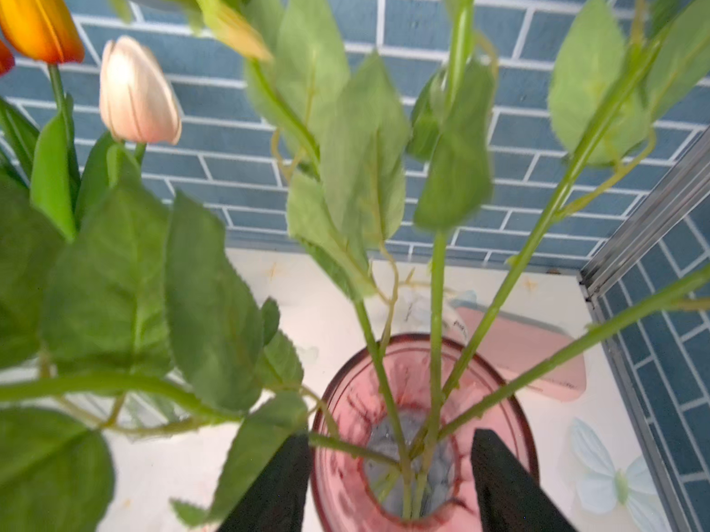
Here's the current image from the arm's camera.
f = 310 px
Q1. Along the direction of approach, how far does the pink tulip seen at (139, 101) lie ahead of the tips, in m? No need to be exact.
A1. Looks like 0.11 meters.

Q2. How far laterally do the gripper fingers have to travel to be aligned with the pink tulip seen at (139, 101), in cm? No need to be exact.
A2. 13 centimeters left, approximately.

